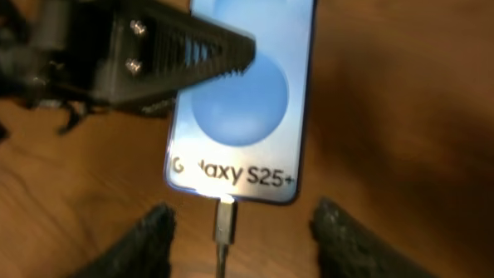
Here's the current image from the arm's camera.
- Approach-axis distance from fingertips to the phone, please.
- 0.050m
